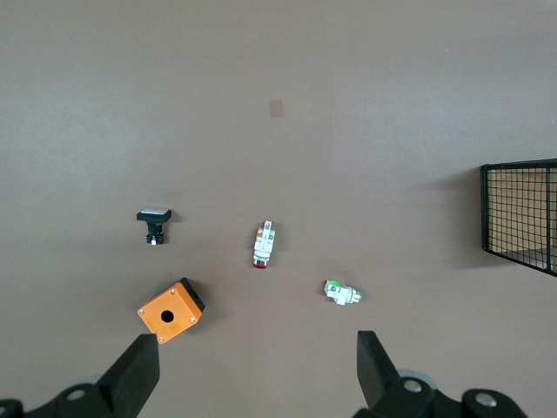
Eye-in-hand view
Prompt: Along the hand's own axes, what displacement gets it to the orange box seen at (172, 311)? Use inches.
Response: 6.7 left / 5.4 down / 15.2 forward

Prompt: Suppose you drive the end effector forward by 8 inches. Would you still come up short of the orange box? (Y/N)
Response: Y

